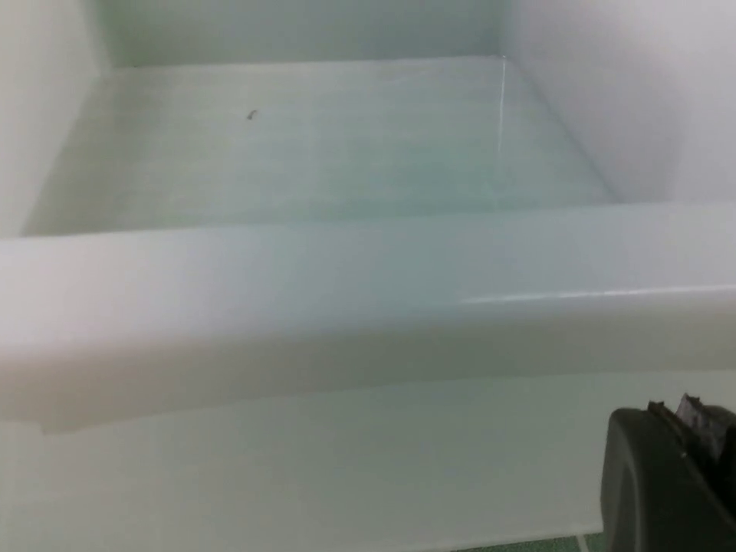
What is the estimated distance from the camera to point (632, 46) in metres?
0.40

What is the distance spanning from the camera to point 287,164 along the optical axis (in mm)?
460

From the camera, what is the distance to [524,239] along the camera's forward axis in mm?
134

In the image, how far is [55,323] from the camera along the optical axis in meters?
0.12

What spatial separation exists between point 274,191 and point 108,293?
316mm

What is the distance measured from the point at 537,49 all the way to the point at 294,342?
482 millimetres

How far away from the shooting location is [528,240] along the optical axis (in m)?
0.13

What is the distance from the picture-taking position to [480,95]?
0.55 metres

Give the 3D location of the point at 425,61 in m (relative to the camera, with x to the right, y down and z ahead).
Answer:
(0.050, -0.186, 0.602)

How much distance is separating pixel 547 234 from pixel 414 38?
496 mm

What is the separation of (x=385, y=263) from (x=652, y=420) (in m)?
0.05

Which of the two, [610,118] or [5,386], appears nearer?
[5,386]

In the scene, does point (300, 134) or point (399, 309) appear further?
point (300, 134)

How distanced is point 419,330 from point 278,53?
1.673 ft

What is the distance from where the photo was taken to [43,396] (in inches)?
4.97

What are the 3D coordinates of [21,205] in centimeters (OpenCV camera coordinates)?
(-18.8, -3.9, 39.2)

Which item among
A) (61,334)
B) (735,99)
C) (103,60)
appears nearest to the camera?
(61,334)

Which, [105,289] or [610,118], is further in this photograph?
[610,118]

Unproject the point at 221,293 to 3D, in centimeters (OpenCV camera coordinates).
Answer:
(-2.5, 0.3, 12.3)

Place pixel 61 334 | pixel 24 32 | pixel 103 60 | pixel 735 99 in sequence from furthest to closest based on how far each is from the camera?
1. pixel 103 60
2. pixel 24 32
3. pixel 735 99
4. pixel 61 334

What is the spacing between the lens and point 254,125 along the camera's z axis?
0.50 meters

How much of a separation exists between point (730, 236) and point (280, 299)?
0.09 meters

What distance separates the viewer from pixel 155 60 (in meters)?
0.58
